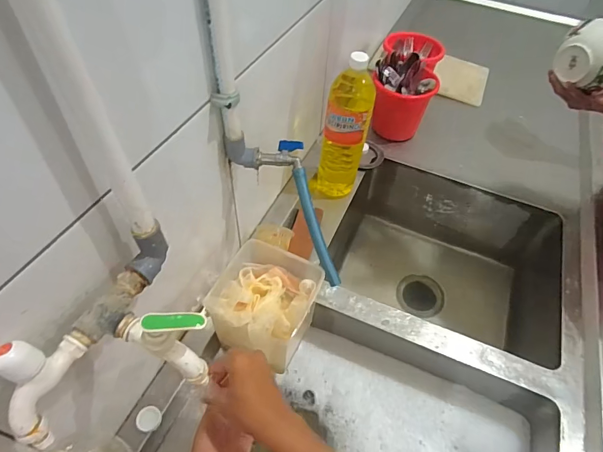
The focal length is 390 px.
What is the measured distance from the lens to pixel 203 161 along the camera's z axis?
52.5 cm

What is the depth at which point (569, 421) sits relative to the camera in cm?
61.2

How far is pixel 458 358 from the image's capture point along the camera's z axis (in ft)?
2.232

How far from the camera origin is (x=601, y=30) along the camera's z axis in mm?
810

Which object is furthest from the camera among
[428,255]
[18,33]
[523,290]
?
[428,255]

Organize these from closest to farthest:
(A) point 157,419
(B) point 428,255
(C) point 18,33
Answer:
1. (C) point 18,33
2. (A) point 157,419
3. (B) point 428,255

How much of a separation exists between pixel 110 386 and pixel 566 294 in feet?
2.651

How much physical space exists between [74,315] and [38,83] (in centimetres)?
22.3

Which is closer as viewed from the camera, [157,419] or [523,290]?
[157,419]

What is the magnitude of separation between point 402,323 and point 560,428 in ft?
0.934

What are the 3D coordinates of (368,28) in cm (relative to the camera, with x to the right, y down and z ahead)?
(19.7, -57.5, 113.8)

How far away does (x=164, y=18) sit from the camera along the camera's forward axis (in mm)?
383

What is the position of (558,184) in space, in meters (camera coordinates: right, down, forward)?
(0.654, -0.107, 0.978)

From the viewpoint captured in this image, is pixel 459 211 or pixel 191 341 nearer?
pixel 191 341

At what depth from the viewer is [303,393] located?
730mm

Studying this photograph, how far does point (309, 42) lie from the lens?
28.58 inches

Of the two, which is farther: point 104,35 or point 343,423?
point 343,423

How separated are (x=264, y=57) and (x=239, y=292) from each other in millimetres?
357

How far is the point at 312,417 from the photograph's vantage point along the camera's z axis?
2.305ft

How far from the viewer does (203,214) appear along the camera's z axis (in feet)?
1.891

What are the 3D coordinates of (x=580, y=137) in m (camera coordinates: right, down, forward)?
(0.786, -0.248, 1.078)

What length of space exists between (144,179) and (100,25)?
5.86 inches

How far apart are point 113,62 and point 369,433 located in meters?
0.674
